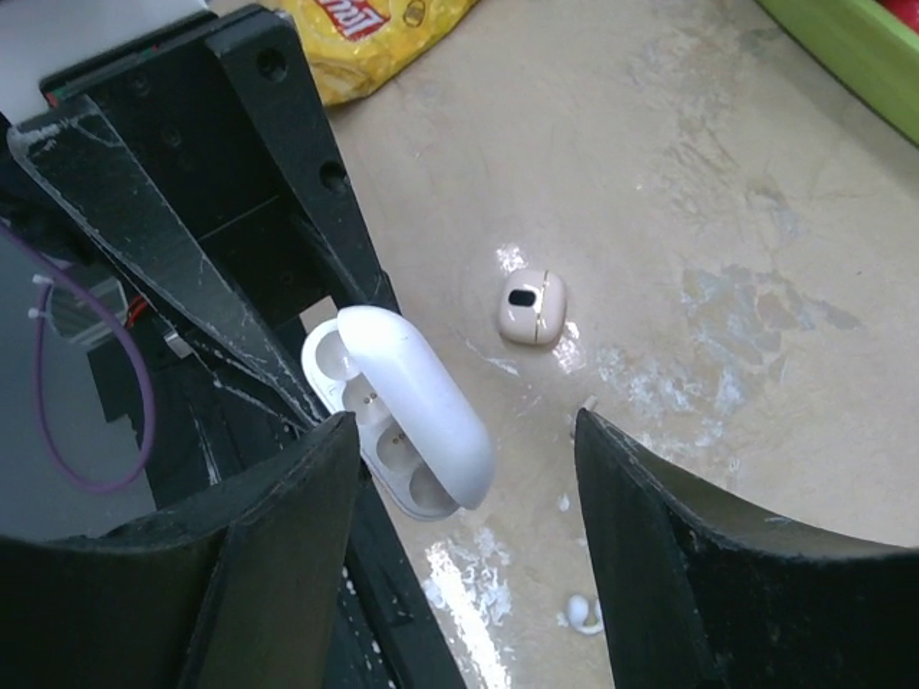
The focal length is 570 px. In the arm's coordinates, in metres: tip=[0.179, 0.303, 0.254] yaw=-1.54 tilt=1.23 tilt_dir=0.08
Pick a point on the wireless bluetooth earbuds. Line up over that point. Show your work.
Wireless bluetooth earbuds: at (532, 305)
Going straight down, the gripper lands at: (465, 421)
Offset right in the picture ~ 0.010 m
Offset up in the picture ~ 0.128 m
Picture right, in the arm's axes = (cos(yaw), sin(yaw)) = (cos(-1.54), sin(-1.54)) = (0.031, -1.000)
Picture up, in the arm's axes = (-sin(yaw), cos(yaw)) = (1.000, 0.031)
Move = offset right * picture right + offset up * picture up = 0.010 * (0.031, -1.000) + 0.128 * (1.000, 0.031) = (0.128, -0.006) m
Goal = tip + move = (0.179, 0.303) + (0.128, -0.006) = (0.307, 0.297) m
Distance to move = sqrt(0.128**2 + (-0.006)**2) = 0.128 m
Lined up to begin with (within 0.02 m)? 0.128 >= 0.02, so no
